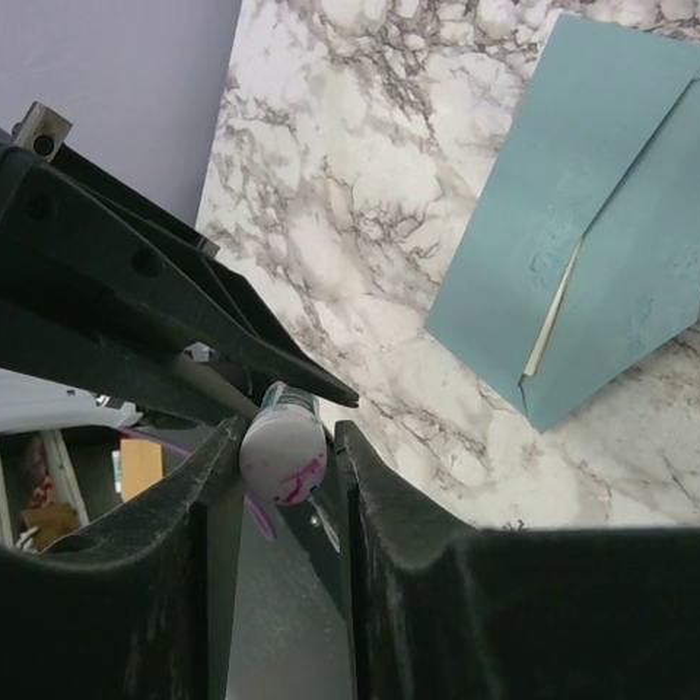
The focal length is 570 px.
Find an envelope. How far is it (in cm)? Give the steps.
Pixel: (579, 270)
Edge pixels: (522, 410), (681, 42)
Size in pixels = sqrt((681 - 522)^2 + (410 - 42)^2) = 401 px
Actual size ≈ 21.9 cm
Distance = focal length * actual size / size in pixels = 570 * 21.9 / 401 = 31.1 cm
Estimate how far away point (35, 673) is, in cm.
4.3
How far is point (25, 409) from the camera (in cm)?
51.3
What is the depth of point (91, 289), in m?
0.171
